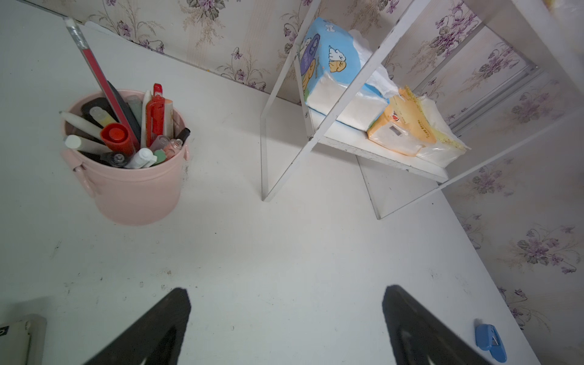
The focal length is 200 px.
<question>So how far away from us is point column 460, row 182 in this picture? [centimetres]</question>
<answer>75.1 centimeters</answer>
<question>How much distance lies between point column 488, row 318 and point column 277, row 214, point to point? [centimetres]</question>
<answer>56.1 centimeters</answer>
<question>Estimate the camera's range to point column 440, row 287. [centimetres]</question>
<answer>45.7 centimeters</answer>
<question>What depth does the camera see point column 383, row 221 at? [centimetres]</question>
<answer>48.0 centimeters</answer>
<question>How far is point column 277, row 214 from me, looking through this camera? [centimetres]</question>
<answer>35.4 centimeters</answer>
